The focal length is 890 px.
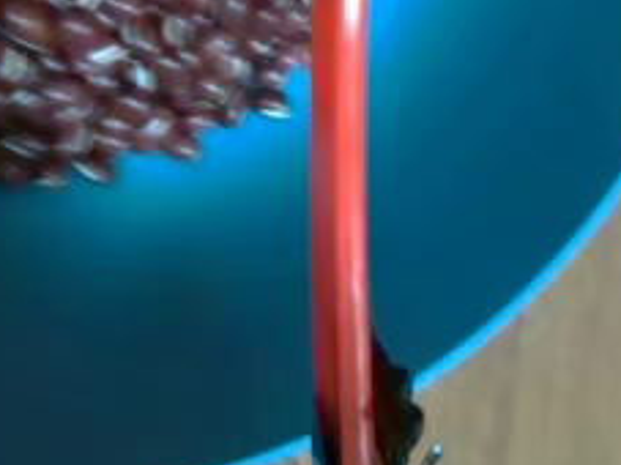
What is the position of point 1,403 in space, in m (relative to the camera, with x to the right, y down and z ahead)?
(-0.039, 0.022, 0.117)

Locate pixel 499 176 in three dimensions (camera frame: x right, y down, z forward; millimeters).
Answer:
(33, -10, 154)

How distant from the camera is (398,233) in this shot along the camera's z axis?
155mm

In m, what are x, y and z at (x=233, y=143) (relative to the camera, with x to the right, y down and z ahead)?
(-0.014, -0.017, 0.169)

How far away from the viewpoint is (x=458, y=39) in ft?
0.545

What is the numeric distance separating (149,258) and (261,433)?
4.1cm

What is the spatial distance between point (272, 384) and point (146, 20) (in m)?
0.061

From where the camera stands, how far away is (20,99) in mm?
143

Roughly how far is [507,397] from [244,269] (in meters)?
0.210

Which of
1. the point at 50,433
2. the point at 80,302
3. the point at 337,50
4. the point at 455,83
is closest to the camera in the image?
the point at 337,50

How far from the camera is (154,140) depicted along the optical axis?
16.0cm

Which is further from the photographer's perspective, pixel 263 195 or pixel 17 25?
pixel 263 195

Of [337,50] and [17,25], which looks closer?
[337,50]

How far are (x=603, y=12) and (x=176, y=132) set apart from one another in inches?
3.06

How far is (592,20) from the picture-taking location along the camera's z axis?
150mm

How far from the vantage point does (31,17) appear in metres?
0.133

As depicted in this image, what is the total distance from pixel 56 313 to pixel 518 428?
25.2 cm

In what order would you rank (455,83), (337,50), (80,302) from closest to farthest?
(337,50) → (80,302) → (455,83)

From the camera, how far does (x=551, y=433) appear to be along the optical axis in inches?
14.29

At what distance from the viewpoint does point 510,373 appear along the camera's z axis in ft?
1.081

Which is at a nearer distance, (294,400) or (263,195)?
(294,400)

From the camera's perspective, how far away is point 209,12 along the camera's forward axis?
0.492ft
